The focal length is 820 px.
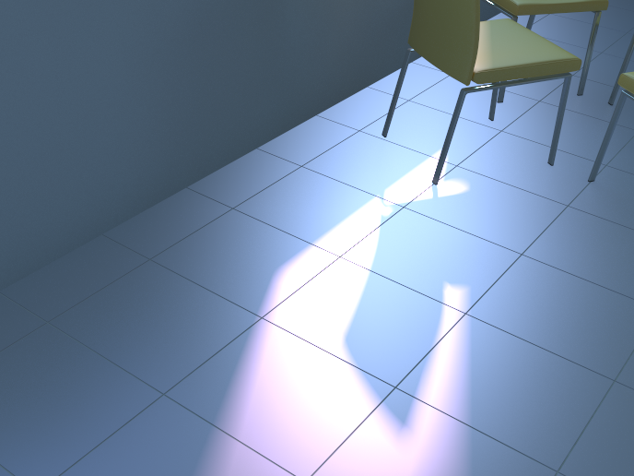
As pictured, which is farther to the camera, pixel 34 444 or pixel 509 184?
pixel 509 184

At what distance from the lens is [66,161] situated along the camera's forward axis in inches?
82.0

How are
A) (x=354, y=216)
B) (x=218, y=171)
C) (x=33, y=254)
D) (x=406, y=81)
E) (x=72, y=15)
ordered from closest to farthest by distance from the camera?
(x=72, y=15) → (x=33, y=254) → (x=354, y=216) → (x=218, y=171) → (x=406, y=81)

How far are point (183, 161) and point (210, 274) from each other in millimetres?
469

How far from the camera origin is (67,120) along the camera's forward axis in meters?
2.03

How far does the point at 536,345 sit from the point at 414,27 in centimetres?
119

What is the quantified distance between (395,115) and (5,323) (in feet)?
5.51

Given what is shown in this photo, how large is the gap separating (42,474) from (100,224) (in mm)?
865

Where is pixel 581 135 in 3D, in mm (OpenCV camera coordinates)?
(959, -372, 3046)

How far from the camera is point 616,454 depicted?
1.74m

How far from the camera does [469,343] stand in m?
2.01

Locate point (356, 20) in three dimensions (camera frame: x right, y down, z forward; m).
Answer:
(0.14, -0.79, 3.03)

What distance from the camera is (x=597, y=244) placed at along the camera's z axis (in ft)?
7.97

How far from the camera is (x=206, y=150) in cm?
256

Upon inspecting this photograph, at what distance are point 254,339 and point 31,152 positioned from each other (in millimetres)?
707

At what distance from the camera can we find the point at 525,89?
3373mm

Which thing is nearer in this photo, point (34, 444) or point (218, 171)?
point (34, 444)

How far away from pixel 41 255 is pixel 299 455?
0.92m

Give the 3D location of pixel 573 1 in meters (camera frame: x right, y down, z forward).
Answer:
(0.94, -0.87, 3.11)

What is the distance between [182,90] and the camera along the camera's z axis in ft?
7.75

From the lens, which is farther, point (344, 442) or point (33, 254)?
point (33, 254)

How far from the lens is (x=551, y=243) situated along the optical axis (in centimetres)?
242

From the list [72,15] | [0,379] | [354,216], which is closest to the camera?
[0,379]
